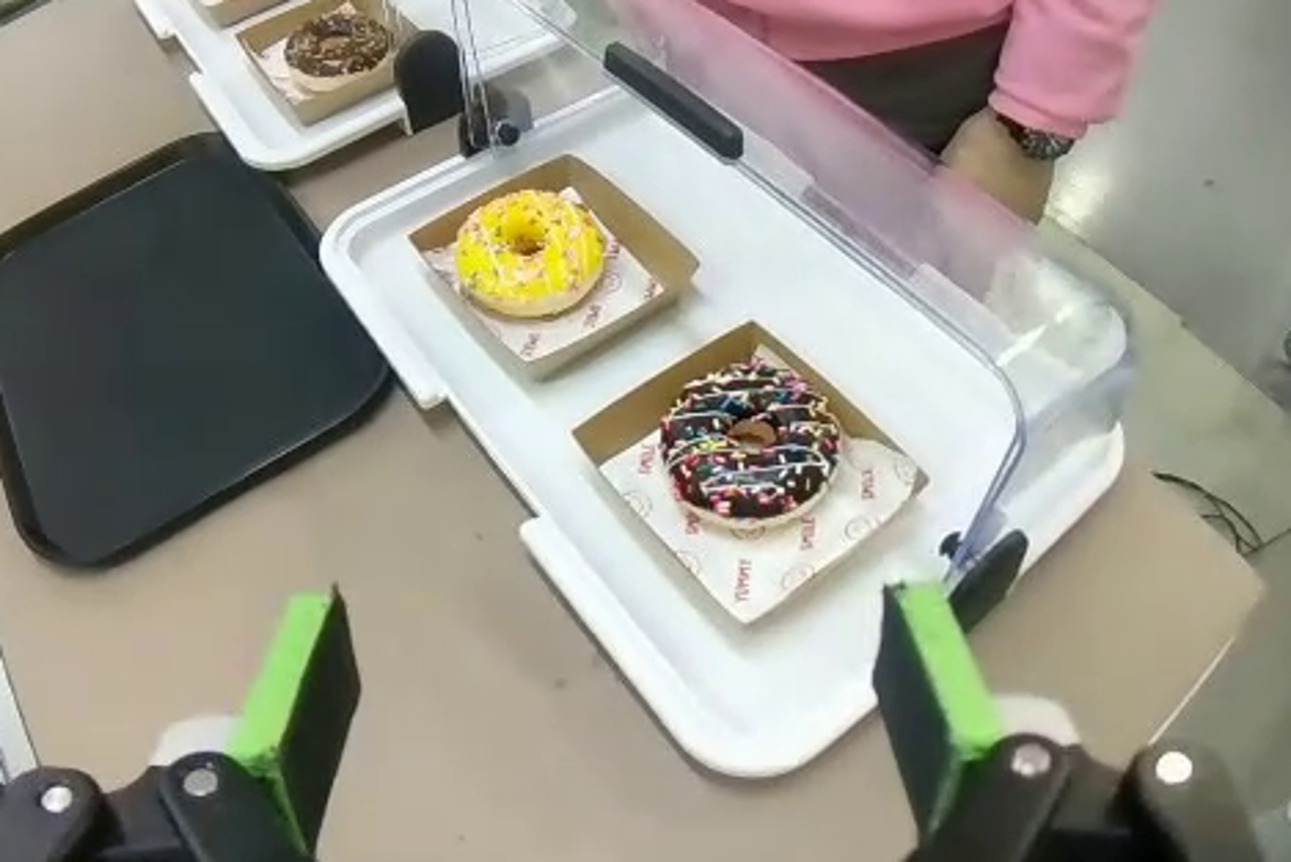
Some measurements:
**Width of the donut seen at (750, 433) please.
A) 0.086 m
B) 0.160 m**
A)

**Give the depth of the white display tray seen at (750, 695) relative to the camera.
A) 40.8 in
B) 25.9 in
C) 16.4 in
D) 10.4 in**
C)

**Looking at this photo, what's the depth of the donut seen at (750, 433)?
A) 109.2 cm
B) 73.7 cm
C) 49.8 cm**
C)

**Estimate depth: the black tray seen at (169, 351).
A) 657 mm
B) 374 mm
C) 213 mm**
A)

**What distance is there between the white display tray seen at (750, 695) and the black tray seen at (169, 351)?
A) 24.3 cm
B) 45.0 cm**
B)

